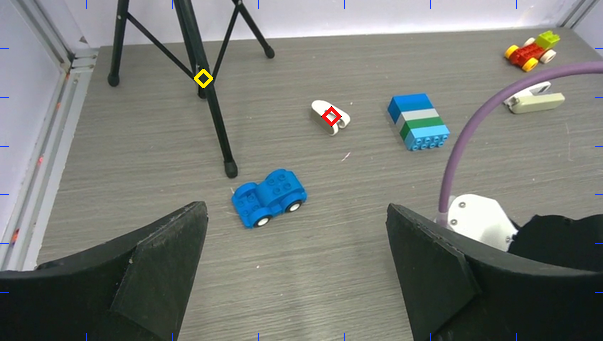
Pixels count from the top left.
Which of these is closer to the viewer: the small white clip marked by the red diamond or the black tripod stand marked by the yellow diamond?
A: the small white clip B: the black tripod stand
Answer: B
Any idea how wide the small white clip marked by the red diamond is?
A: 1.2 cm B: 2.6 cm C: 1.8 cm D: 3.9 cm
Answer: D
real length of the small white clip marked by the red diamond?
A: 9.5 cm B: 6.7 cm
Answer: B
